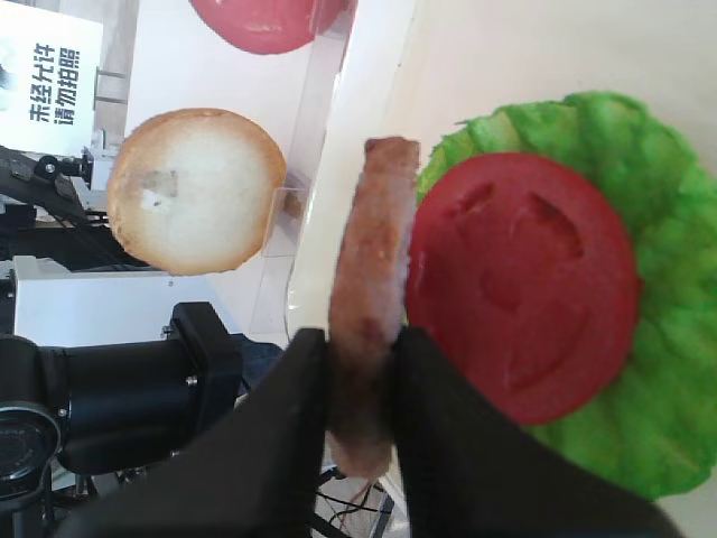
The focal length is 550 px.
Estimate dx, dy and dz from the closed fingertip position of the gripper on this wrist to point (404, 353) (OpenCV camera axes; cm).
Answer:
(0.9, -0.5, -1.8)

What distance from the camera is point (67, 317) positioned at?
94.8cm

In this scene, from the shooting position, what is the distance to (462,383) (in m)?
0.092

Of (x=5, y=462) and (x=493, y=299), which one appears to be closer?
(x=493, y=299)

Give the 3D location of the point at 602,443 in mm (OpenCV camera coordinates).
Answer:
(63, 51, 146)

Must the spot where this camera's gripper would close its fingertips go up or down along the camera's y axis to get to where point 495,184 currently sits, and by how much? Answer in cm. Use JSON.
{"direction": "up", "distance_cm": 4.5}

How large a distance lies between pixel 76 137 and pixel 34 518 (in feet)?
9.338

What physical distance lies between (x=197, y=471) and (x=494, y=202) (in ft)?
0.402

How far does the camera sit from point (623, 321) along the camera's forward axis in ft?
0.447

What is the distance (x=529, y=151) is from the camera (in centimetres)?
16.3

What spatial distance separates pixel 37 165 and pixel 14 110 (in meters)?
1.762

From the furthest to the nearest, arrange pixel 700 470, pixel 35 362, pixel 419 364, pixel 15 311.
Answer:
pixel 15 311 → pixel 35 362 → pixel 700 470 → pixel 419 364

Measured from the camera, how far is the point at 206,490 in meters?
0.061

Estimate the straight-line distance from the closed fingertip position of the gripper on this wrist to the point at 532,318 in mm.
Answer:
59

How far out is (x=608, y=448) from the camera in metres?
0.144

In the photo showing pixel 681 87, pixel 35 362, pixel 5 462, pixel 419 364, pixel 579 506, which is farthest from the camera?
pixel 35 362

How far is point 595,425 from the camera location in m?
0.147

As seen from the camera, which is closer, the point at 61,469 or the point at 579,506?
the point at 579,506

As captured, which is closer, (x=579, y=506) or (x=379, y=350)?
(x=579, y=506)

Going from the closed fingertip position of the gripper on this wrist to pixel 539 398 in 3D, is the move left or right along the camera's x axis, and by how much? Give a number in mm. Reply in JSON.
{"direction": "right", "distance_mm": 50}

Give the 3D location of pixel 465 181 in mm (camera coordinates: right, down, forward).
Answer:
(33, -22, 173)

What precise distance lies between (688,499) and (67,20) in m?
3.129

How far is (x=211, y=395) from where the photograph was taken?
42.5 centimetres

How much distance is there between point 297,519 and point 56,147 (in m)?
3.174

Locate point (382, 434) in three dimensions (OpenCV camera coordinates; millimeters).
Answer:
(4, 39, 116)

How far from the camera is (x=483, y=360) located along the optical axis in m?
0.168

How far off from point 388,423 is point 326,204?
163 mm
